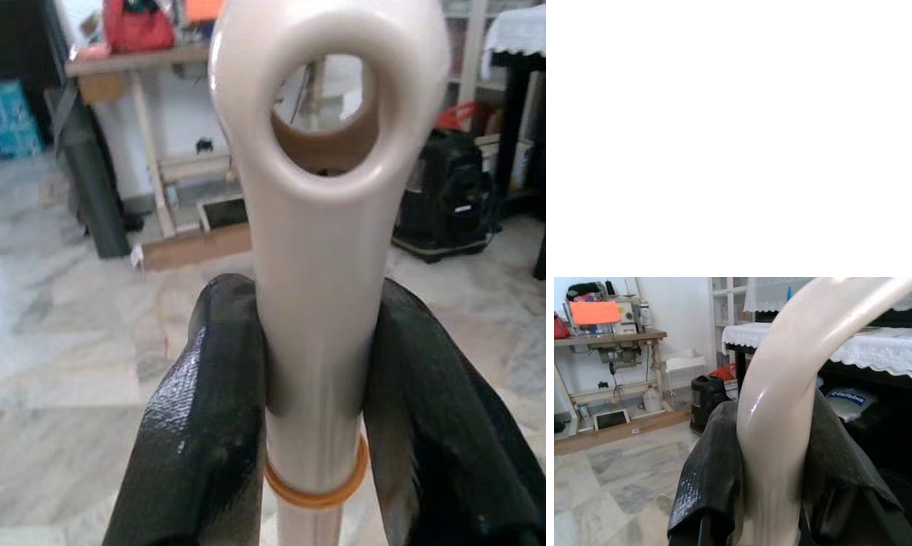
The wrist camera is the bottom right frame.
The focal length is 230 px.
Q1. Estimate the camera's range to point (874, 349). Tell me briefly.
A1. Estimated at 83.1 cm.

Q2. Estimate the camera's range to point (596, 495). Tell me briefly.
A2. Estimated at 114.1 cm.

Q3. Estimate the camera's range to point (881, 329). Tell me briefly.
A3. Estimated at 97.7 cm.

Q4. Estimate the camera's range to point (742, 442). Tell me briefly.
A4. Estimated at 6.2 cm.

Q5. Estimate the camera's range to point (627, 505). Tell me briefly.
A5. Estimated at 108.1 cm.

